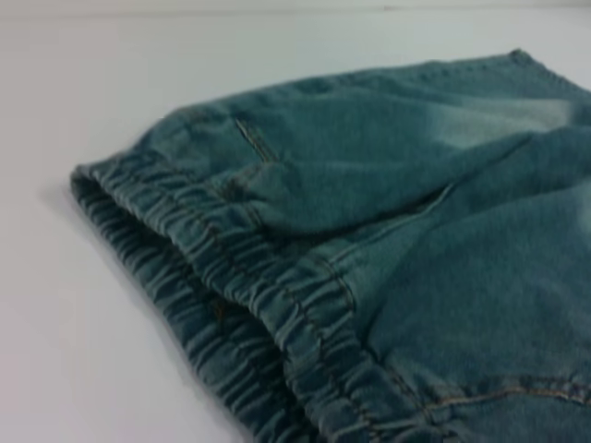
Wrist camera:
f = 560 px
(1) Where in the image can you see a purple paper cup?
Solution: purple paper cup not visible
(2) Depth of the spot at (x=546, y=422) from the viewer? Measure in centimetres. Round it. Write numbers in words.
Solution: twenty-four centimetres
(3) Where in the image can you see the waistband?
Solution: (x=250, y=314)
